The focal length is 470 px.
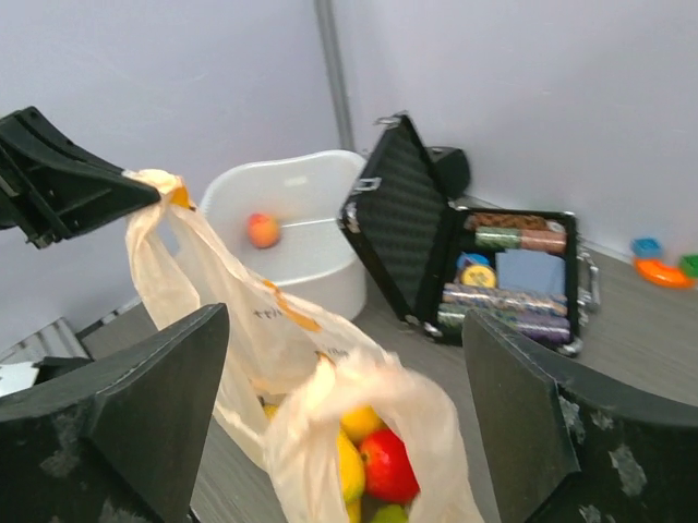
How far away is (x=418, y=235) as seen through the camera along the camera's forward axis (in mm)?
753

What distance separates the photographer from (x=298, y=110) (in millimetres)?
1036

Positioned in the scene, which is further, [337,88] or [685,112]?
[337,88]

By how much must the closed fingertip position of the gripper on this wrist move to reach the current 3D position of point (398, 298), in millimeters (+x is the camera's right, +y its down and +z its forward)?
(71, 33, 501)

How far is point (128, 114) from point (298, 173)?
309 millimetres

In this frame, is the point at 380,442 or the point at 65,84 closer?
the point at 380,442

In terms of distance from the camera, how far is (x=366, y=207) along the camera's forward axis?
0.609 m

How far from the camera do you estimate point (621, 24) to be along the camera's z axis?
60.7cm

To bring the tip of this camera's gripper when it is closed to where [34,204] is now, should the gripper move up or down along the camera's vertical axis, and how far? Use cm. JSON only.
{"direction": "up", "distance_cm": 6.3}

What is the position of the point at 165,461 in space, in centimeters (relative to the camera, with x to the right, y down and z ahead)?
(-4.0, 4.3, 10.1)

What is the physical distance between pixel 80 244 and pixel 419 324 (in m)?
0.616

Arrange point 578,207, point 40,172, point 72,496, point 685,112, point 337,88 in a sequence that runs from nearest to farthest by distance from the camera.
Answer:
point 72,496, point 40,172, point 685,112, point 578,207, point 337,88

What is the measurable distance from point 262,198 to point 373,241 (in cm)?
37.9

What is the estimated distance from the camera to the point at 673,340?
2.076 ft

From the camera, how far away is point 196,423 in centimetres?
12.1

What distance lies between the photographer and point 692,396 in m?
0.571

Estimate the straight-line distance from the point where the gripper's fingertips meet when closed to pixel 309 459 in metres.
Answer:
0.114

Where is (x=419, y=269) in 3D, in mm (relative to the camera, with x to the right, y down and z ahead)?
(109, 13, 731)

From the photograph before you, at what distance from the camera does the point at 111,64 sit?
29.76 inches

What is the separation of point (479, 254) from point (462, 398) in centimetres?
27.1

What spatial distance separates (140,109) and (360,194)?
468mm

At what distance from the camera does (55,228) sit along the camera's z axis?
385 mm

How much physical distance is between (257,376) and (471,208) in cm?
56.4

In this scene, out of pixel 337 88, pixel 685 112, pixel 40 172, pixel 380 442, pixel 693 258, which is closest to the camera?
pixel 40 172

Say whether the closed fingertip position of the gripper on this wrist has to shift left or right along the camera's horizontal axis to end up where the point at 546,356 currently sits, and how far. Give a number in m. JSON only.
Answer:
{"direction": "right", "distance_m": 0.045}

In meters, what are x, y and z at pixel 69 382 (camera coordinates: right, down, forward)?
(-0.053, 0.023, 0.088)

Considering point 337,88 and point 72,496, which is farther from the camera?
point 337,88
